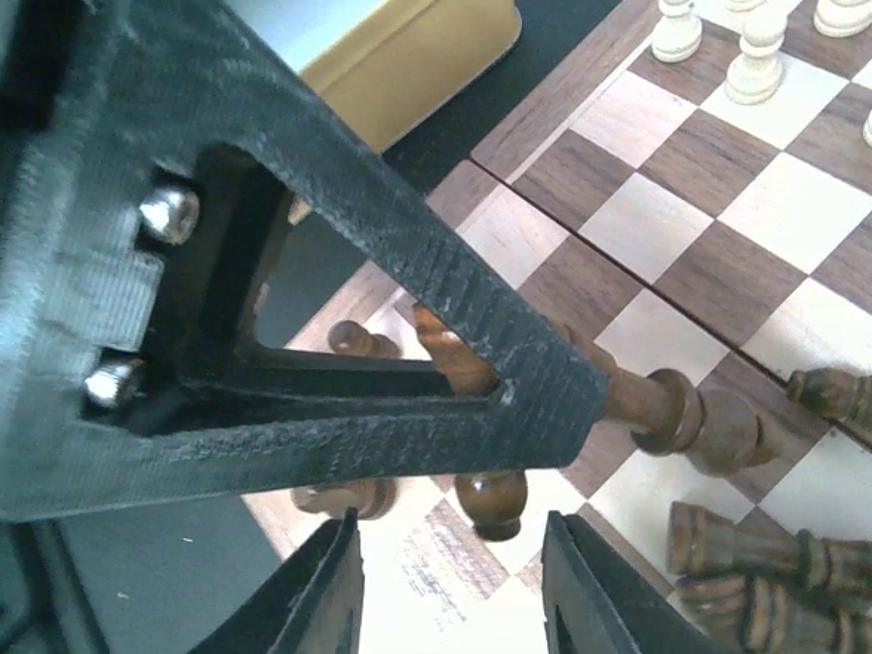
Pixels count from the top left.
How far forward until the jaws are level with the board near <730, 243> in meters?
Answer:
Approximately 0.097 m
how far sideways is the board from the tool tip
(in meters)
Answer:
Right: 0.083 m
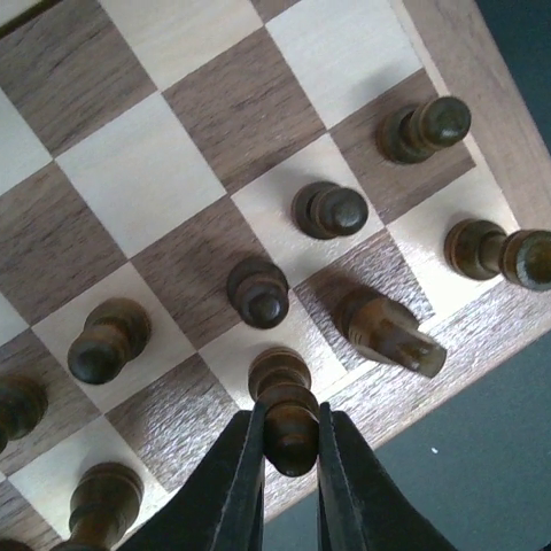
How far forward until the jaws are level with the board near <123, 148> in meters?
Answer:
Approximately 0.041 m
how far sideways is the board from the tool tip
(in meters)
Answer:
Left: 0.042 m
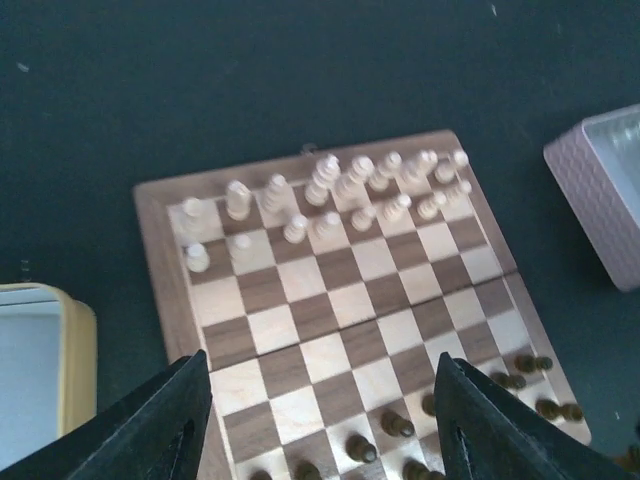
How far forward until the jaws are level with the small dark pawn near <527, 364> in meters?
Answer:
Approximately 0.162 m
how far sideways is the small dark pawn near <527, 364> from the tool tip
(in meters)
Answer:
Right: 0.157 m
